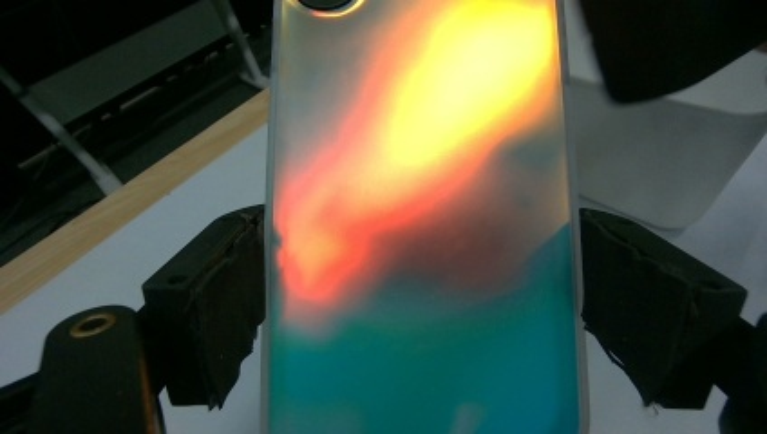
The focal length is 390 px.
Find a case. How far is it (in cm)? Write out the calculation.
Location: (422, 330)
Edges: (268, 217), (576, 217)
Size in pixels = 576 - 268 = 308 px
Real size ≈ 6.7 cm
Distance = focal length · real size / size in pixels = 390 · 6.7 / 308 = 8.5 cm
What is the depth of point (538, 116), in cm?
8.6
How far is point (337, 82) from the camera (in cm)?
8.7
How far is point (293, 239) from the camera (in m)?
0.086
